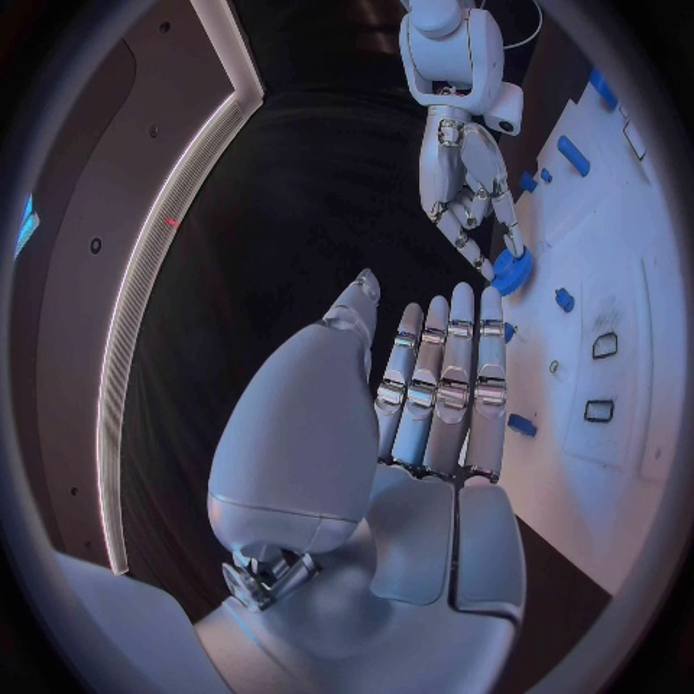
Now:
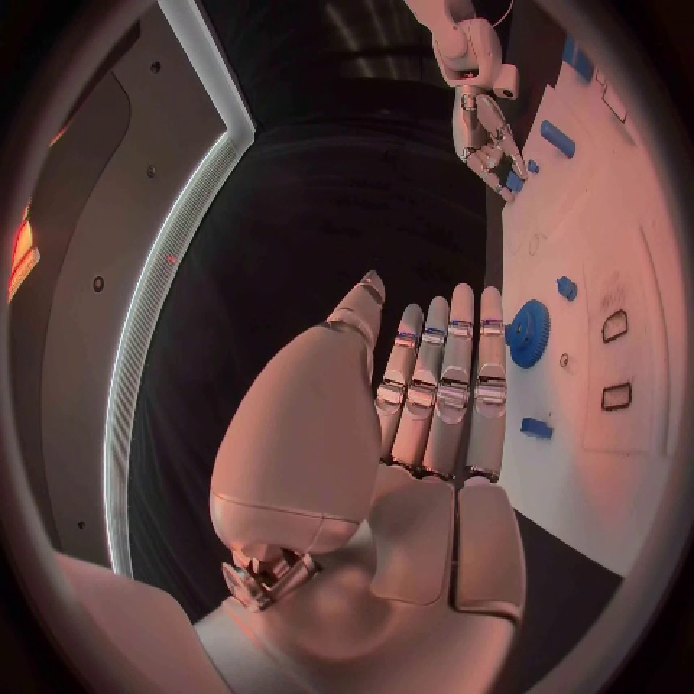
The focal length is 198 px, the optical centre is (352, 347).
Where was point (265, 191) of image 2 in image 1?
[270, 158]
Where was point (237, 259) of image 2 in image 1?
[238, 225]
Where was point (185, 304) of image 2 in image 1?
[183, 268]
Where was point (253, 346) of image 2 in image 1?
[251, 314]
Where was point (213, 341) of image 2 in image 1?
[210, 307]
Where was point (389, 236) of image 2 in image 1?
[394, 217]
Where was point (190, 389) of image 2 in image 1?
[185, 354]
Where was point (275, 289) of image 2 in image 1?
[276, 259]
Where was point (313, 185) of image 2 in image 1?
[320, 157]
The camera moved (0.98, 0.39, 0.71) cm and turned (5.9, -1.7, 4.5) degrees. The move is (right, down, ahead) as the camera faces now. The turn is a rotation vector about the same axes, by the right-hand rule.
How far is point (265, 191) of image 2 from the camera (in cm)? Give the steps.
Same point in image 1: (270, 158)
Lens distortion: too large to triangulate
Estimated depth ≈ 84.5 cm
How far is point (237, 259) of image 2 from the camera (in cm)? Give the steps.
Same point in image 1: (238, 225)
Lens distortion: too large to triangulate
Estimated depth ≈ 78.0 cm
